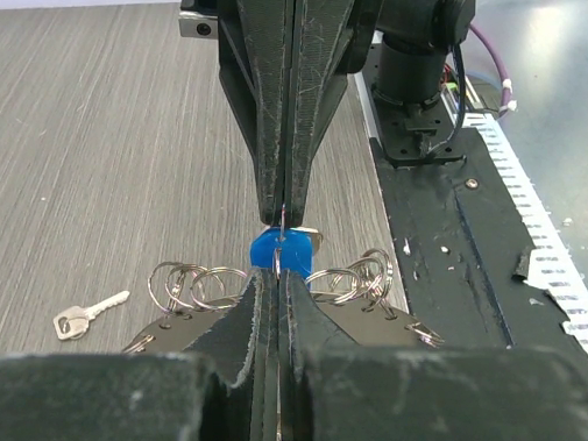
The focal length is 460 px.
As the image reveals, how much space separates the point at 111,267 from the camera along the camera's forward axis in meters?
0.34

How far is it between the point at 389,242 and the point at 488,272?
73mm

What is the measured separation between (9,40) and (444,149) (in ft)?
1.77

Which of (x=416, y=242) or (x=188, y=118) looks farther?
(x=188, y=118)

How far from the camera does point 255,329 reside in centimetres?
9.3

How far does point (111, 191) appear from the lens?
39.0cm

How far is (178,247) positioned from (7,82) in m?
0.33

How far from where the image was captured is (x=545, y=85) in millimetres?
481

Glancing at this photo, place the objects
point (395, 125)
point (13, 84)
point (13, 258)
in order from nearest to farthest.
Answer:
1. point (13, 258)
2. point (395, 125)
3. point (13, 84)

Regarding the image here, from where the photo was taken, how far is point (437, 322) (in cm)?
30.6

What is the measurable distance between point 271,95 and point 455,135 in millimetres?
296

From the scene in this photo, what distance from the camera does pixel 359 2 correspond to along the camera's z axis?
16.1 centimetres

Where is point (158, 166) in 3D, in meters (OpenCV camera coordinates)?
(-0.121, -0.048, 0.409)

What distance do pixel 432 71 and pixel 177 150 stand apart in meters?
0.24

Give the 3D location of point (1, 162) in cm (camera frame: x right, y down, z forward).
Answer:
(-27.1, -5.4, 41.6)

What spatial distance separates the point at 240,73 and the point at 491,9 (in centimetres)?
54.9

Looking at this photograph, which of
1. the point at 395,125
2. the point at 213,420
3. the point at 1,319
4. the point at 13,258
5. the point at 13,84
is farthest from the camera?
the point at 13,84

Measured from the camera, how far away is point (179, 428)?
31 mm

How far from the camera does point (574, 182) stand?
1.277 ft

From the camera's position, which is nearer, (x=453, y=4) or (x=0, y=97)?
(x=453, y=4)

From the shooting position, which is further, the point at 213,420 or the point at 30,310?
the point at 30,310

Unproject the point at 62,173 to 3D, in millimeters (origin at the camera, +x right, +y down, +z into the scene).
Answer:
(-208, -42, 405)

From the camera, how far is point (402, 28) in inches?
14.66
